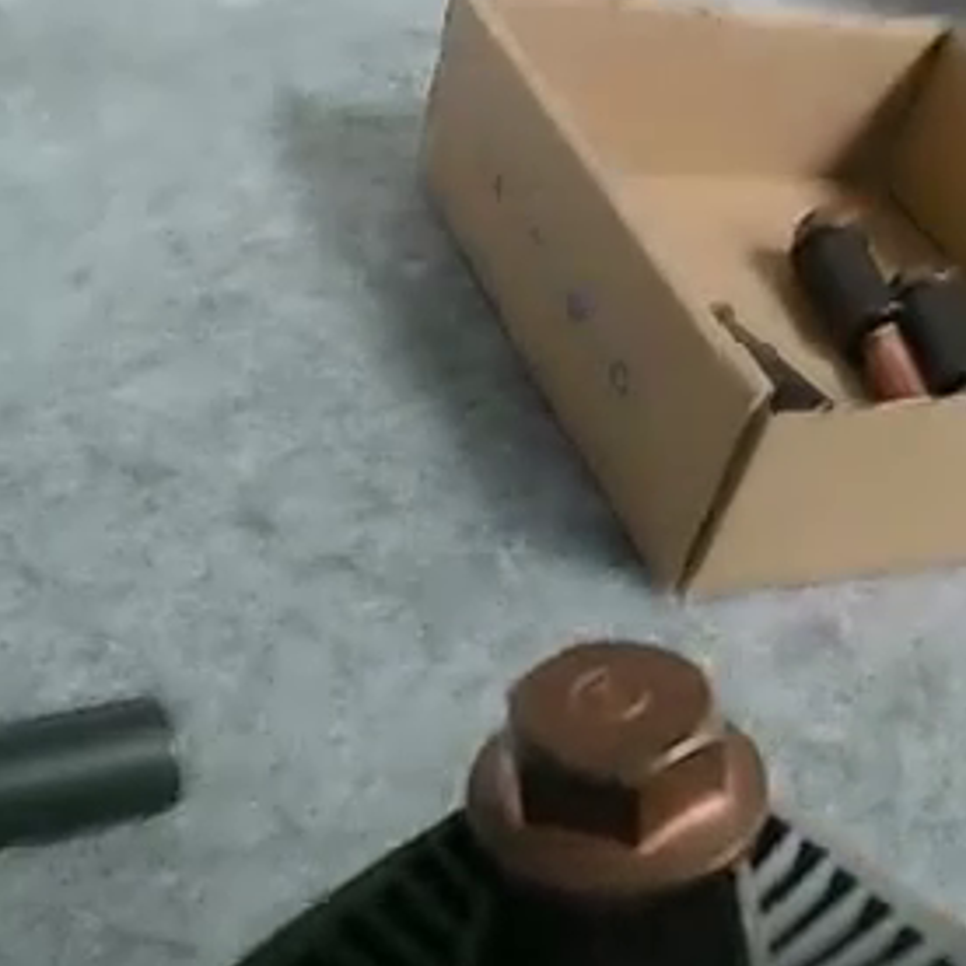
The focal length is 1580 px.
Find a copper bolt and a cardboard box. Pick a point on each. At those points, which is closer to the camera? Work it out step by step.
Copper bolt: pixel (614, 792), depth ≈ 11.1 cm
Cardboard box: pixel (631, 145), depth ≈ 41.1 cm
Comparison: 11.1 < 41.1
Closer: copper bolt
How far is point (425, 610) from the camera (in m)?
0.285
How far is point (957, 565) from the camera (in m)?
0.343
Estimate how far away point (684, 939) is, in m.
0.113
